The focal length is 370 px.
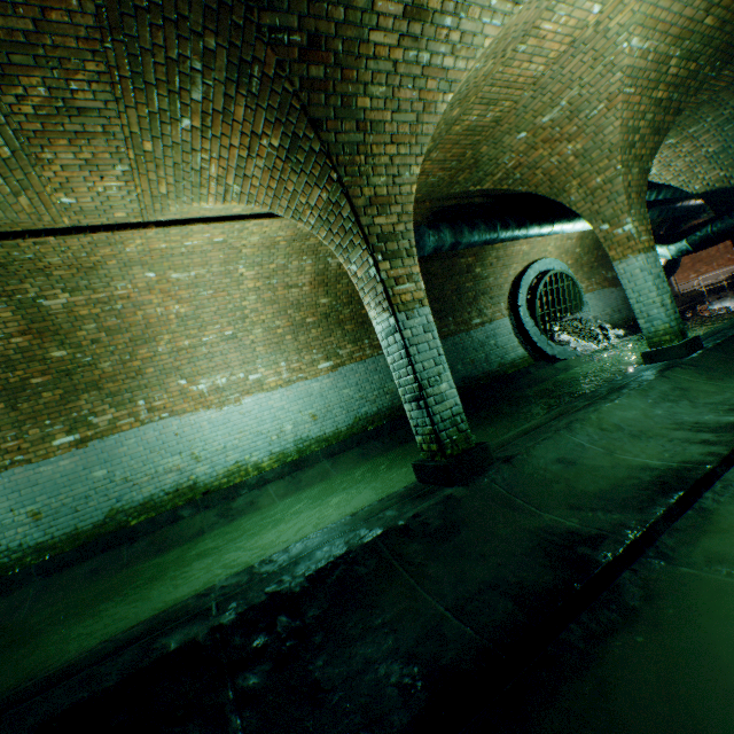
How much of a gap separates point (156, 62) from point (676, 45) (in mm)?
6462

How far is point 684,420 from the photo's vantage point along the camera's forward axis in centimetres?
406

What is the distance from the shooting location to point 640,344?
12086 millimetres

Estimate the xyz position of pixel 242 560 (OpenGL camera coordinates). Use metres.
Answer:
(-1.69, -2.62, -4.98)

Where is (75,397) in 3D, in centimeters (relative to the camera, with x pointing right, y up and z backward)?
(-516, -54, -649)

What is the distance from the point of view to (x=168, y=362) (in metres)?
7.16

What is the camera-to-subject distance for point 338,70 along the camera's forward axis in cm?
313

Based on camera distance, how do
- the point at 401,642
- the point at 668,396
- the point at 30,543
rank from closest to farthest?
the point at 401,642 → the point at 668,396 → the point at 30,543

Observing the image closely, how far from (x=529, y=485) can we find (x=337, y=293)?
20.8 feet

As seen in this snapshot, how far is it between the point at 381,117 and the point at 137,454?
6794 millimetres

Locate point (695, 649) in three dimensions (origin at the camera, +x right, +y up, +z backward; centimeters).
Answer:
(153, -132, -171)

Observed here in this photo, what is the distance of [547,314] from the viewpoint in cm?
1199

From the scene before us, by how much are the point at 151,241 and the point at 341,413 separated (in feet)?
16.6

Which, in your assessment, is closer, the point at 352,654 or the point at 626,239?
the point at 352,654

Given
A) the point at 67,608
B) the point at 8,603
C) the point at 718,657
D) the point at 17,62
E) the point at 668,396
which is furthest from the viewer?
the point at 8,603

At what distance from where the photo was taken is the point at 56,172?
152 inches

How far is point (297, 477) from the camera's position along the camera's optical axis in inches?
298

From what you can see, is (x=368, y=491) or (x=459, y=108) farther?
(x=368, y=491)

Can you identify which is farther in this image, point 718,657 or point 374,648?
point 374,648

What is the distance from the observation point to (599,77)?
4938mm

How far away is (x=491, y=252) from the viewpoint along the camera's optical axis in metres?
10.8

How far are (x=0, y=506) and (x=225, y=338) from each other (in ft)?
14.5

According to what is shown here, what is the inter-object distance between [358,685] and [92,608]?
16.6 feet
